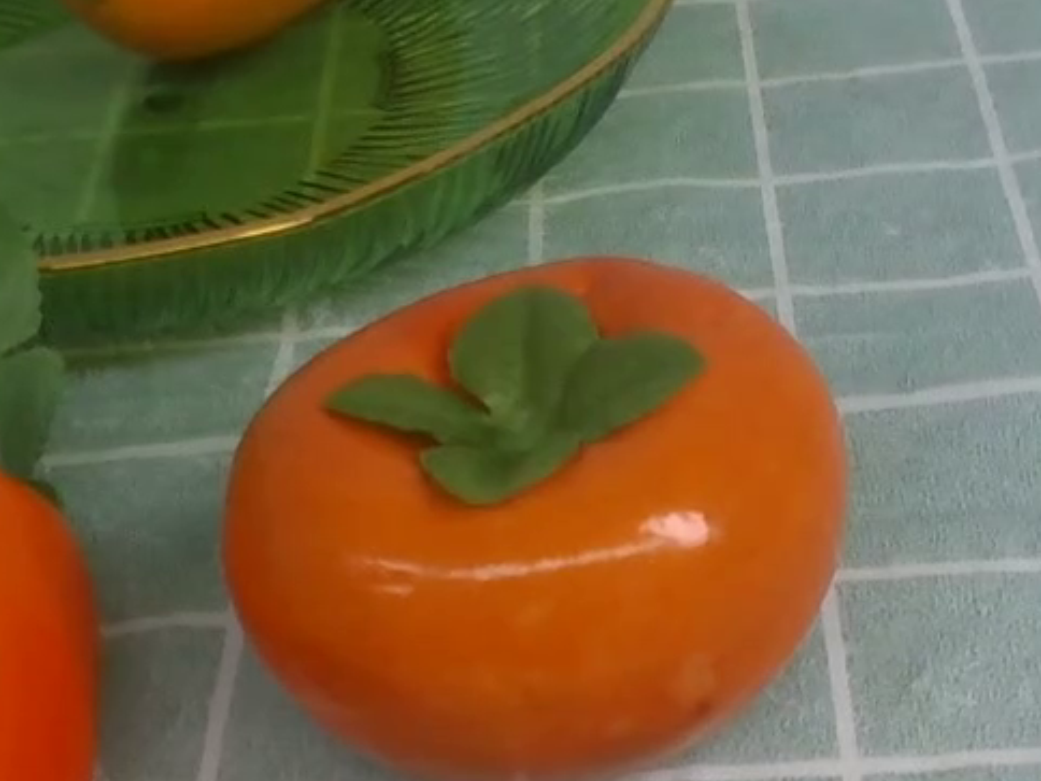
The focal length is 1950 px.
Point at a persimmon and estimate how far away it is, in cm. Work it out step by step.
Pixel: (538, 483)
Edge pixels: (242, 622), (841, 435)
Span in pixels = √((841 - 242)² + (622 - 435)²) = 628 px
Actual span ≈ 8.7 cm
Depth = focal length × actual span / span in pixels = 1950 × 8.7 / 628 = 27.0 cm
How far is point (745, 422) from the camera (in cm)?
26.0
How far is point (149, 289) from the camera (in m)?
0.341
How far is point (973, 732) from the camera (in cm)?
28.2
